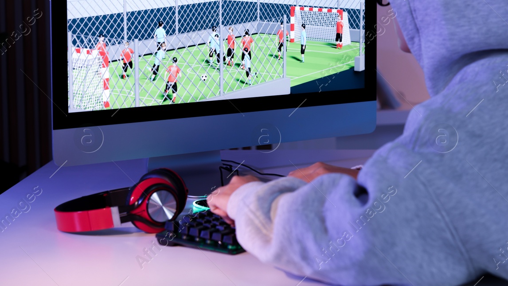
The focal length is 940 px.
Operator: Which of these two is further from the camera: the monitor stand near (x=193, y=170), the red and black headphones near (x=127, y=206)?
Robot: the monitor stand
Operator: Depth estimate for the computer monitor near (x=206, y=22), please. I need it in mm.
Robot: 1650 millimeters
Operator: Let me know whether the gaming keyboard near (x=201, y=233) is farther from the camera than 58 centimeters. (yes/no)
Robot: yes
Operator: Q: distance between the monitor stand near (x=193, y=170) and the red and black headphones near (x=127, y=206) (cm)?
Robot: 27.3 centimeters
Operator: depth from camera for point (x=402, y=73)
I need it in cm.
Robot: 325.5 centimeters
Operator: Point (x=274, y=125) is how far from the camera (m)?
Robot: 1.711 meters
